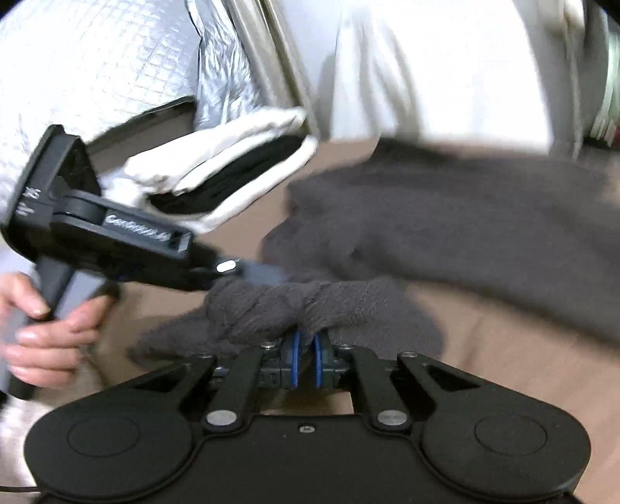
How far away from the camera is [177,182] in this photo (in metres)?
0.489

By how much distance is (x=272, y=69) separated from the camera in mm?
1049

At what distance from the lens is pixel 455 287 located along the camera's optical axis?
0.251m

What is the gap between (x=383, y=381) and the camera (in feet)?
0.251

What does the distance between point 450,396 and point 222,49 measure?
1.404m

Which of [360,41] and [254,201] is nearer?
[254,201]

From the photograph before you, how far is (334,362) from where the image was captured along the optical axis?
10.3 centimetres

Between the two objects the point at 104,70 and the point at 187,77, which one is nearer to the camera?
the point at 104,70

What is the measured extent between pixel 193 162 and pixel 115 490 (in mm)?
541

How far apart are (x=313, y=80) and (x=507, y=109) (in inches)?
38.19

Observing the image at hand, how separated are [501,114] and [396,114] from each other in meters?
0.351

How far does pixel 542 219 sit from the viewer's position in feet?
0.936

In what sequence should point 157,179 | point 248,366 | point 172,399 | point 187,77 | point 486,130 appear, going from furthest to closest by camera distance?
1. point 187,77
2. point 486,130
3. point 157,179
4. point 248,366
5. point 172,399

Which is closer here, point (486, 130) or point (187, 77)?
point (486, 130)

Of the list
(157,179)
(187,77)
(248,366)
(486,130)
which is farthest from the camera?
(187,77)

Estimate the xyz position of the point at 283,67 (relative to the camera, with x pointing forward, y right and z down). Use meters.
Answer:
(1.094, -0.092, -0.949)

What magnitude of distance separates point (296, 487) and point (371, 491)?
0.042 feet

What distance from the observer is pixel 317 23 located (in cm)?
102.8

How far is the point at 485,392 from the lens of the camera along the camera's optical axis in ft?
0.204

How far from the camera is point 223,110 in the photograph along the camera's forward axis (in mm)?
1050

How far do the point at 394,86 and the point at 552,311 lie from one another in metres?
0.868

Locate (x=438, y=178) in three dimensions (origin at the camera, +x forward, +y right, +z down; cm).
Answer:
(41.4, 21.5, -15.3)

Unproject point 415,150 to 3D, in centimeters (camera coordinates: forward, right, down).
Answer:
(48.7, 20.9, -23.3)
